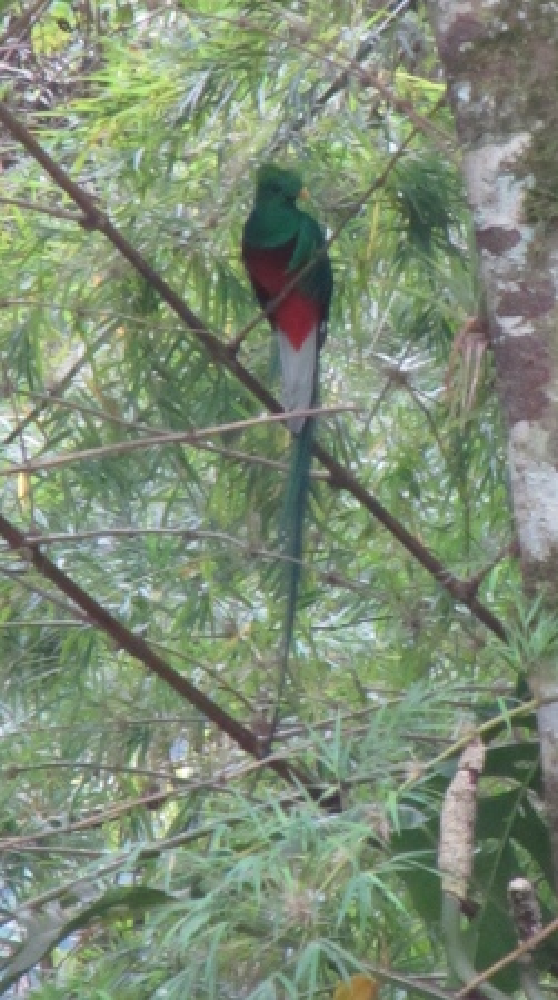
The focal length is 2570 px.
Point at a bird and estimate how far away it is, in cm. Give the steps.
Pixel: (301, 341)
Endpoints: (270, 750), (283, 167)
Span in pixels = √((283 - 270)² + (750 - 167)²) = 583 px
Physical span ≈ 84.0 cm
Distance = focal length · physical span / span in pixels = 2570 · 84.0 / 583 = 370.3 cm
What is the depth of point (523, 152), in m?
2.855
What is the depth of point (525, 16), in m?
2.895
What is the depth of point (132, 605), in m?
3.675
